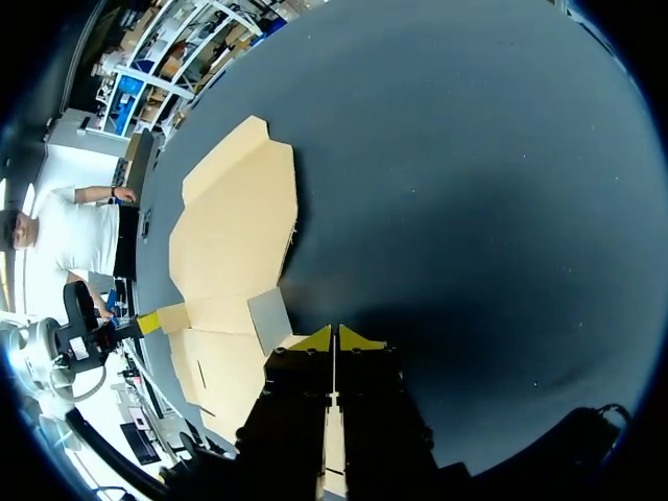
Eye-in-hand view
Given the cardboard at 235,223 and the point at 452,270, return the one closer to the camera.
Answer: The point at 452,270
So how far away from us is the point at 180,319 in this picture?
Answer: Around 23.4 cm
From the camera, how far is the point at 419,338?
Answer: Around 11.0 cm
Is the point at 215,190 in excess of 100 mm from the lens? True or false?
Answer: True
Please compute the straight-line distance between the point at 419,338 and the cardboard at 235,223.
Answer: Around 18.3 cm
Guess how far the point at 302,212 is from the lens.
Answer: Around 15.6 cm
